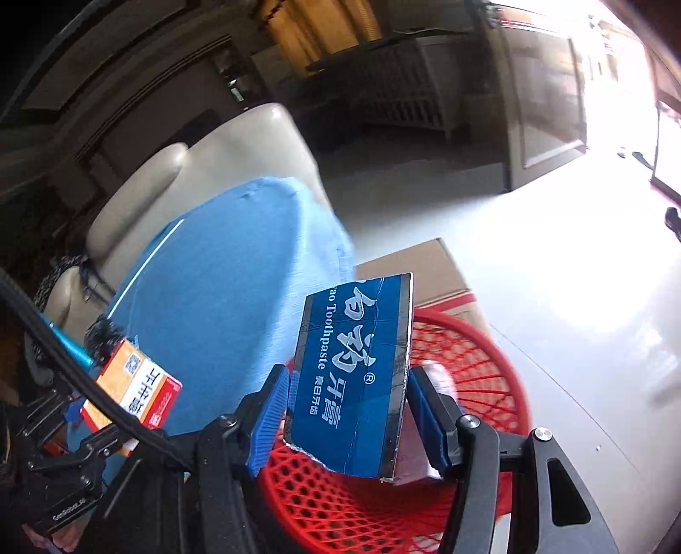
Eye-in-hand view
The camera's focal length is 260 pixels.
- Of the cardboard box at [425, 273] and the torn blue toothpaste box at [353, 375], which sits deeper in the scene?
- The cardboard box
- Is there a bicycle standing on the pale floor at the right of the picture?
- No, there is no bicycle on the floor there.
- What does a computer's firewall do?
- Blocks unwanted network traffic
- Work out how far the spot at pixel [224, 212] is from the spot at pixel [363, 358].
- Approx. 55.4 centimeters
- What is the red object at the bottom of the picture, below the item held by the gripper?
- It is a red plastic basket with holes in its sides.
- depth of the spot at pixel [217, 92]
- Approx. 300.9 centimeters
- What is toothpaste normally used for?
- Cleaning teeth
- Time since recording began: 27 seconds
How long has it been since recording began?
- It has been 27 seconds since recording began.
